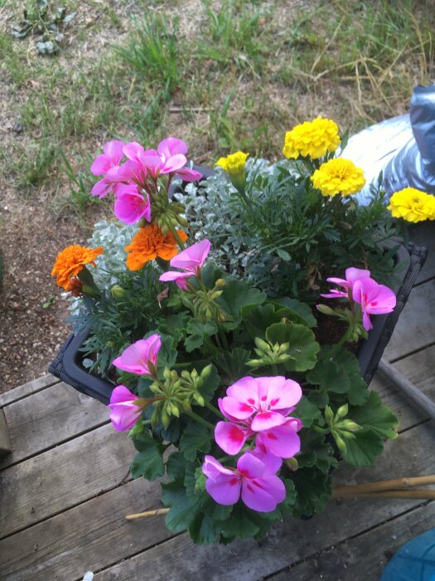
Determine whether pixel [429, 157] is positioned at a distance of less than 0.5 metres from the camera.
No.
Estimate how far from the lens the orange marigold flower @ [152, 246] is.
0.768 metres.
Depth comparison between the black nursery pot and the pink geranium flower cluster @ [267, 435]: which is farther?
The black nursery pot.
